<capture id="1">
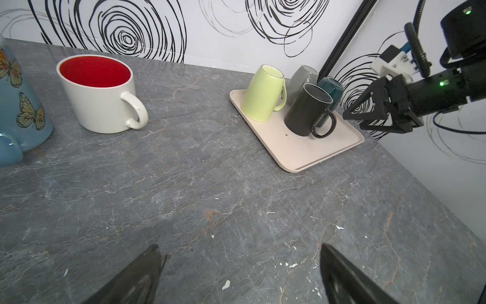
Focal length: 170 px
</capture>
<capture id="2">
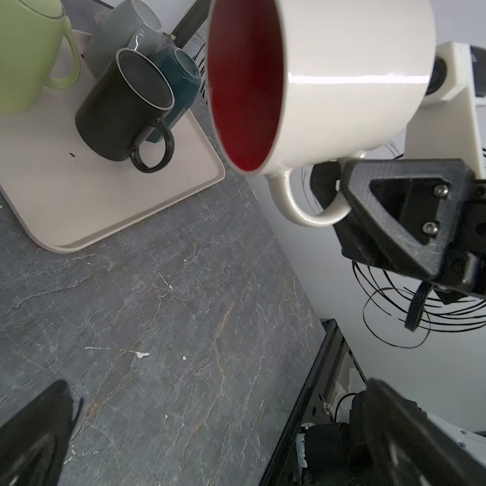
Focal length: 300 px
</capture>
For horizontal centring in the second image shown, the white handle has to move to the left.
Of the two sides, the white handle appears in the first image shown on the left.
